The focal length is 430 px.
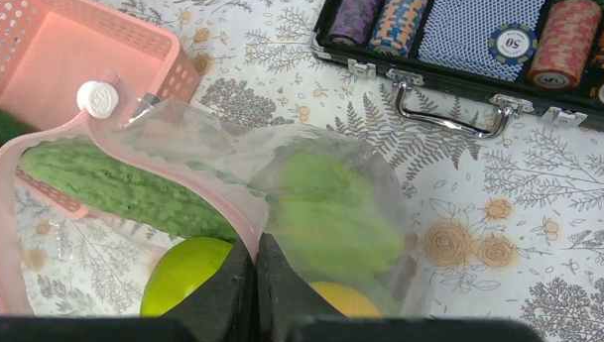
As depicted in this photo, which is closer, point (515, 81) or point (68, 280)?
point (515, 81)

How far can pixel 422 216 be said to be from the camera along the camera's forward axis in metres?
0.421

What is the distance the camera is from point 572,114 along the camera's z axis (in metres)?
0.384

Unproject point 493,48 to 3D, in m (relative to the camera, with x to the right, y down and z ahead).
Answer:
(0.175, -0.113, 0.418)

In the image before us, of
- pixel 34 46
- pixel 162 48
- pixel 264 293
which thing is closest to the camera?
pixel 264 293

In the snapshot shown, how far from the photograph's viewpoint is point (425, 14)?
44.4 centimetres

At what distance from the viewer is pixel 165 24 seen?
529 millimetres

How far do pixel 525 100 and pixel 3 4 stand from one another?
0.599 meters

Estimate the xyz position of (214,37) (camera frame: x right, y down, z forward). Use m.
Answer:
(-0.105, -0.160, 0.511)

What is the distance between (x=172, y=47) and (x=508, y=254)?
37.1cm

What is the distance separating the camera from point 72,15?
21.03 inches

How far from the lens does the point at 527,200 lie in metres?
0.409

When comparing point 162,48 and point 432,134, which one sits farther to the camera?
point 162,48

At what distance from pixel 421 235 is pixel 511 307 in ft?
0.317

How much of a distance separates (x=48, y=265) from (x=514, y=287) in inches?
19.63

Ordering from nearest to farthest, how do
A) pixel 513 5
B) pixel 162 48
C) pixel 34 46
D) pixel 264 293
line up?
pixel 264 293 < pixel 513 5 < pixel 162 48 < pixel 34 46

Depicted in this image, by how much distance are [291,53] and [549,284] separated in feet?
1.111

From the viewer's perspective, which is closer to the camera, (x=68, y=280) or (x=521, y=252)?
(x=521, y=252)

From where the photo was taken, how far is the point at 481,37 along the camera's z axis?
1.391 feet

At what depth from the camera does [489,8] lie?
1.408 ft

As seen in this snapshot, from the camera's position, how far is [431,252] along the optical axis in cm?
41.2

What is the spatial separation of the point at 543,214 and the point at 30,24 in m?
0.646

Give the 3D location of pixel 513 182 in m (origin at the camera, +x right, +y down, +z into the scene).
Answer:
(0.193, 0.011, 0.414)
